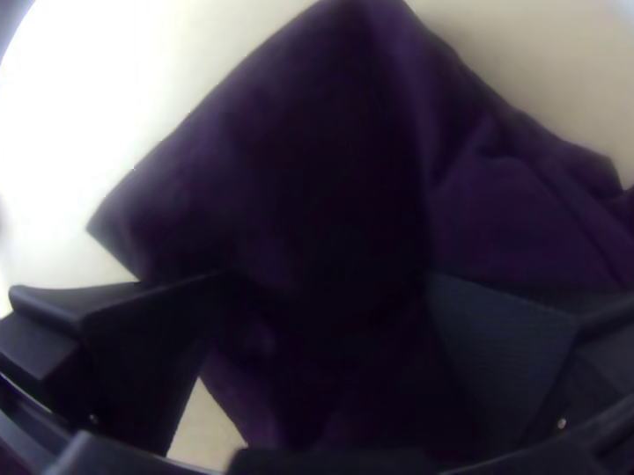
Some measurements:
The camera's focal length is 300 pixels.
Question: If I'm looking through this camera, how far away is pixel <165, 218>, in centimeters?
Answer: Its depth is about 11.6 centimeters.

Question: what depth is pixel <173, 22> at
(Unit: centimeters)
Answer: Roughly 16.5 centimeters from the viewpoint.

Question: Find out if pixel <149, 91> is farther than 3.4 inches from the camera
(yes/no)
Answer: Yes.

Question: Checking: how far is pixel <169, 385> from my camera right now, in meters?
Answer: 0.069 meters, roughly.

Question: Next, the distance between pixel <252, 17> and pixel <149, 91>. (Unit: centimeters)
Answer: Best guess: 8.6 centimeters.

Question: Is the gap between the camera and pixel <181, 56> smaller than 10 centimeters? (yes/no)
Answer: No.

